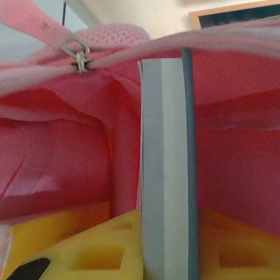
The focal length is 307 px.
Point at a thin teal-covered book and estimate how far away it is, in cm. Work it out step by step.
Location: (165, 135)
Edges: (141, 174), (196, 173)
Size in pixels = sqrt((196 - 141)^2 + (174 - 173)^2) = 55 px
Actual size ≈ 1.1 cm
Depth = focal length * actual size / size in pixels = 307 * 1.1 / 55 = 6.1 cm
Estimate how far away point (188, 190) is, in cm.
6.3
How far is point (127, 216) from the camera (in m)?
0.084
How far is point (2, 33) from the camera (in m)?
0.207
